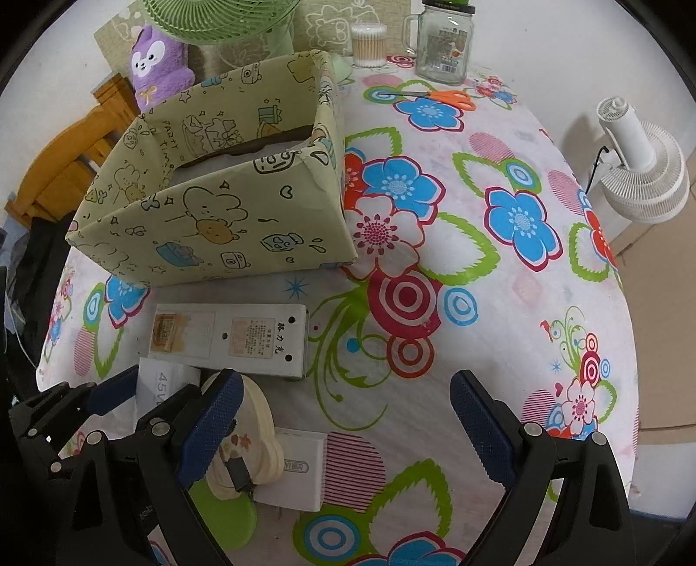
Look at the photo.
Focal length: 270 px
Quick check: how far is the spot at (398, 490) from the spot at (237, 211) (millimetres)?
approx 179 millimetres
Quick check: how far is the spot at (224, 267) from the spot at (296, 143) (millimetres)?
approx 146 millimetres
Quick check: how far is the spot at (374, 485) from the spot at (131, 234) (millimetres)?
approx 206 millimetres
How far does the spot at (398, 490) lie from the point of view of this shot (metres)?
0.131 metres, roughly.
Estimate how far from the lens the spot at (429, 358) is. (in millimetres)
Approximately 158 millimetres.
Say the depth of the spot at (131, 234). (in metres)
Looks like 0.114 metres.
